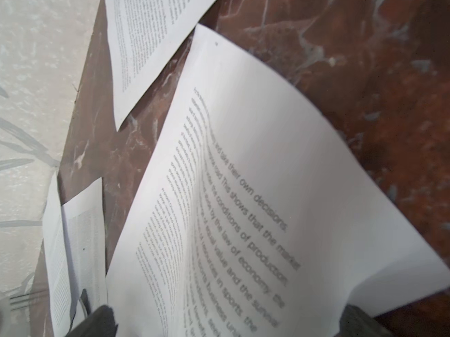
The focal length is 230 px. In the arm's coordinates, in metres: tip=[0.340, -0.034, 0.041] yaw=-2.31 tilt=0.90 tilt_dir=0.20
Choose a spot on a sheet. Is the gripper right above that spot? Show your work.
Sheet: pixel (296, 242)
Where the gripper would land: (274, 287)
Gap right in the image ~ 0.014 m
Gap up in the image ~ 0.025 m
Image right, in the arm's axes = (cos(yaw), sin(yaw)) = (cos(-2.31), sin(-2.31)) = (-0.674, -0.739)
Image up, in the arm's axes = (-sin(yaw), cos(yaw)) = (0.739, -0.674)
Move = gap right * image right + gap up * image up = 0.014 * (-0.674, -0.739) + 0.025 * (0.739, -0.674) = (0.009, -0.027) m
Target = tip + move = (0.340, -0.034) + (0.009, -0.027) = (0.349, -0.061) m
Length of the move = sqrt(0.009**2 + (-0.027)**2) = 0.028 m
Lined up (within 0.02 m)? 0.028 >= 0.02, so no
